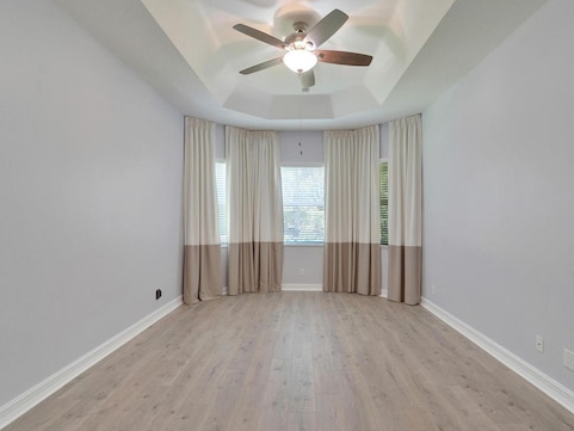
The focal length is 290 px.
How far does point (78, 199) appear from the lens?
2.30 metres

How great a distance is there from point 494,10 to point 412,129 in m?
2.08

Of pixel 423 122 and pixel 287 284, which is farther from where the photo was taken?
pixel 287 284

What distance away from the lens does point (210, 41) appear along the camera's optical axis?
299 centimetres

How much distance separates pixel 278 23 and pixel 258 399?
303cm

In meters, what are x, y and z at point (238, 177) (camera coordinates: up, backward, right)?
(0.60, -4.67, -0.77)

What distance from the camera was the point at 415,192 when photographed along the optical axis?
13.0ft

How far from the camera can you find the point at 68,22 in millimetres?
2203

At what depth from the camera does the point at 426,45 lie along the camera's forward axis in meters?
2.43

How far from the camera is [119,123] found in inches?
111

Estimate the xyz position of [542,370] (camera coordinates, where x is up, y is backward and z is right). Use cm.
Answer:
(-109, -197, 179)

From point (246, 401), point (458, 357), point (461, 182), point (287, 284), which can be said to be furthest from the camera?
point (287, 284)

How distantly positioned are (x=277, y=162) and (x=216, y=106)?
52.6 inches

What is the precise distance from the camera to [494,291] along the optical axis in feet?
8.25

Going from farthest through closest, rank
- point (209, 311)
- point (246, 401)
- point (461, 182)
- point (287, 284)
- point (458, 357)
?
point (287, 284) → point (209, 311) → point (461, 182) → point (458, 357) → point (246, 401)

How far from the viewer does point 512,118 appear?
2.31m

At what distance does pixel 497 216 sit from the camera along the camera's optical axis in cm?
249

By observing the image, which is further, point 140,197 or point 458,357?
point 140,197

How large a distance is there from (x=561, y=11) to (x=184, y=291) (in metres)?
4.57

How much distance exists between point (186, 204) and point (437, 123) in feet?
11.3

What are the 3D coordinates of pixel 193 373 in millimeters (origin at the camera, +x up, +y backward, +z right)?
(-1222, -2260, -718)

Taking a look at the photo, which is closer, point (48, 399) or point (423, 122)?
point (48, 399)

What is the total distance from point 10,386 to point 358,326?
2847mm
